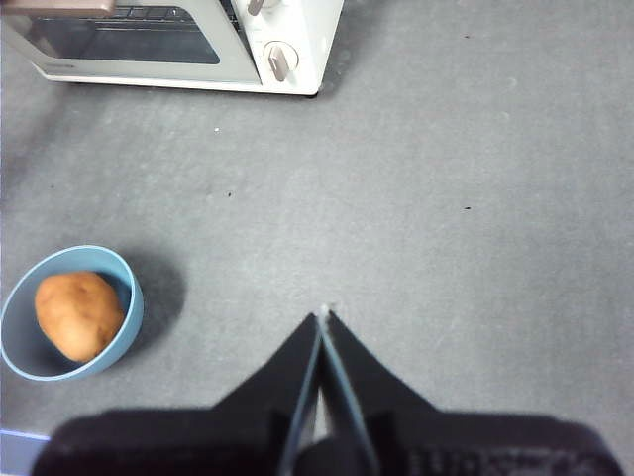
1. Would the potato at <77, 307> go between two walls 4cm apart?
no
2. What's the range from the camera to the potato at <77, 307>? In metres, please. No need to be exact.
0.38m
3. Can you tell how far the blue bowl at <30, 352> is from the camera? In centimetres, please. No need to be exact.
38cm
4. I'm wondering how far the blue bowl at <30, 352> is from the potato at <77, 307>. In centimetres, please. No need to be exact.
6cm
